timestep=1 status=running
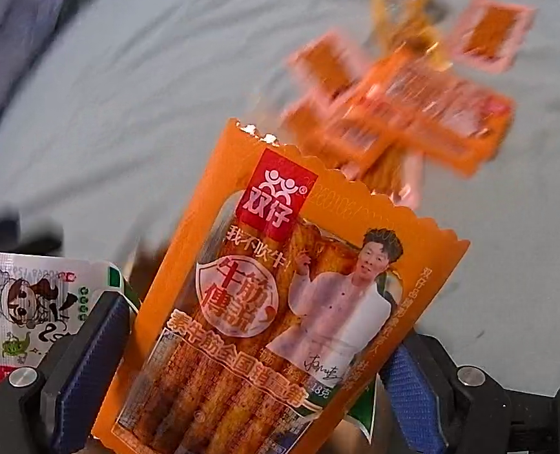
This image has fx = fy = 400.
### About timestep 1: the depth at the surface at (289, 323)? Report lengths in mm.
Depth: 89 millimeters.

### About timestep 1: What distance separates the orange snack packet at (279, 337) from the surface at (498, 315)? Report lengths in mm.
About 176 millimeters apart.

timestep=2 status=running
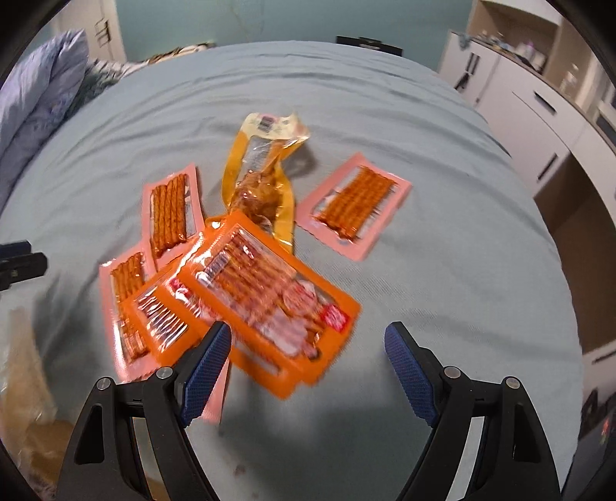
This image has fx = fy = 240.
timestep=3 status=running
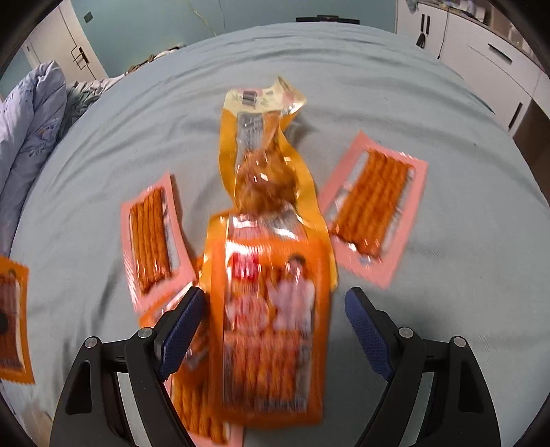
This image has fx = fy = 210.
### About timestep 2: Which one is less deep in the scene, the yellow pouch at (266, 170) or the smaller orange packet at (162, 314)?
The smaller orange packet is closer.

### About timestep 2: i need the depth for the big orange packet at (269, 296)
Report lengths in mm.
141 millimeters, roughly.

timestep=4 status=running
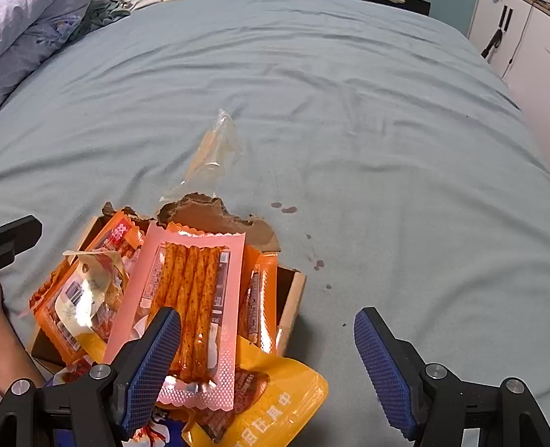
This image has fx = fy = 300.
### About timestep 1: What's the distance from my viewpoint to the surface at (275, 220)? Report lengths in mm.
Somewhere near 89 millimeters.

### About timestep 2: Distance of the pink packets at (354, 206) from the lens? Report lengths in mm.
That's 188 millimeters.

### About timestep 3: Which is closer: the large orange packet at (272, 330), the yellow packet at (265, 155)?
Going with the large orange packet.

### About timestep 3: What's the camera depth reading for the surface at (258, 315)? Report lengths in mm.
Depth: 103 millimeters.

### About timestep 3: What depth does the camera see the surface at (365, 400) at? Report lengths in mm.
Its depth is about 82 millimeters.

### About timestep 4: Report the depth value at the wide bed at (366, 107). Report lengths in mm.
293 millimeters.

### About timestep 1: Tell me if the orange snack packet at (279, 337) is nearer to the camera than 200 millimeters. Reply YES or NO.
YES.

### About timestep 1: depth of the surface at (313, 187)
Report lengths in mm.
89 millimeters or so.

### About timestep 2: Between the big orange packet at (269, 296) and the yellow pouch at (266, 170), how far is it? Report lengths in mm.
roughly 102 millimeters

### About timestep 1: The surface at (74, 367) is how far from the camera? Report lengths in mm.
Roughly 71 millimeters from the viewpoint.

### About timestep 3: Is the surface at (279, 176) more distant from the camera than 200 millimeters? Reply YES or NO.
NO.

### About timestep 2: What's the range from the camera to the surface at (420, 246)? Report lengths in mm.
The surface at (420, 246) sits about 176 millimeters away.

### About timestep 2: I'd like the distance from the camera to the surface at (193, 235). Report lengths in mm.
It's 173 millimeters away.

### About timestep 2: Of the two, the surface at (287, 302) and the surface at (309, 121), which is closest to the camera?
It looks like the surface at (287, 302) is nearer.

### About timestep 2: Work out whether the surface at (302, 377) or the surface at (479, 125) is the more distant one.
Farther: the surface at (479, 125)

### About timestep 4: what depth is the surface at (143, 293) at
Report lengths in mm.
Its depth is about 126 millimeters.

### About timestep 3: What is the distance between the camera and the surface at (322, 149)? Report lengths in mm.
That's 153 millimeters.

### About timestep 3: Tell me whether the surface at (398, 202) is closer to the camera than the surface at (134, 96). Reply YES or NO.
YES.

